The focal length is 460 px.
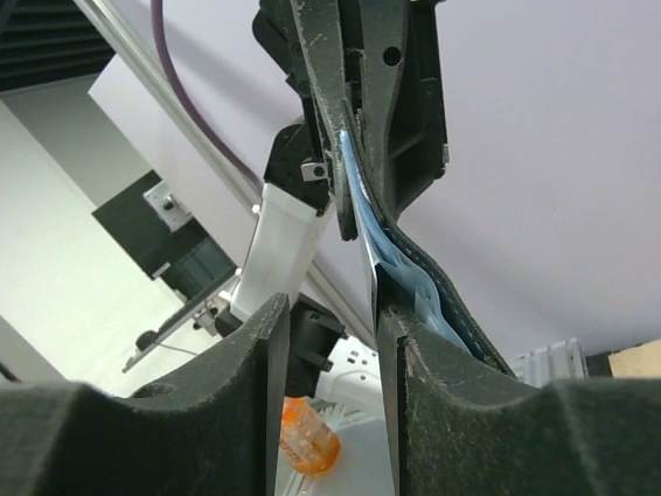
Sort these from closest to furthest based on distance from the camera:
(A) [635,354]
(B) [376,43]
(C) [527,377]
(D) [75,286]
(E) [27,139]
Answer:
(B) [376,43] < (A) [635,354] < (C) [527,377] < (D) [75,286] < (E) [27,139]

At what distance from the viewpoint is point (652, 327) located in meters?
0.65

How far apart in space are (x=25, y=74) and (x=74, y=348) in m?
1.91

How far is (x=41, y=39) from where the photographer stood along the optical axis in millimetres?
2965

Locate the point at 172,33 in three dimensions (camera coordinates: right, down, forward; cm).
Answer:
(-23.9, -32.5, 69.1)

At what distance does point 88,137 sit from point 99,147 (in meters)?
0.10

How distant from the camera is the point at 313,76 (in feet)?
0.67

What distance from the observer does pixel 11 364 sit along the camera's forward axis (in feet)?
7.61

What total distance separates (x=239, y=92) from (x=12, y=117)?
2989mm

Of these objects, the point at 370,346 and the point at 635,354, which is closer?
the point at 635,354

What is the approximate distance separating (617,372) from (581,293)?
118 millimetres

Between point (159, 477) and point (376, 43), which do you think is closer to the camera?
point (159, 477)

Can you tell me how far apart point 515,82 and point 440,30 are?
0.11 metres

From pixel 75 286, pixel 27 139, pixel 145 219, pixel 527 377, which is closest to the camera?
pixel 527 377

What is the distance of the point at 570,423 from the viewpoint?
0.04 meters

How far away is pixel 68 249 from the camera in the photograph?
2771 millimetres

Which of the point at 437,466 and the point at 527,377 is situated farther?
the point at 527,377

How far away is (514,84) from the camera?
563 mm

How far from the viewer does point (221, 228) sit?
1.06 m

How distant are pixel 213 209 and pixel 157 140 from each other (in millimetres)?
192

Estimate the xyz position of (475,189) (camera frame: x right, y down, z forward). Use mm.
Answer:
(206, -83, 649)

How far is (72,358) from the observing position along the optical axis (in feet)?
8.20

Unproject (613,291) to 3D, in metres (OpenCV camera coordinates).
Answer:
(0.406, 0.062, 0.647)
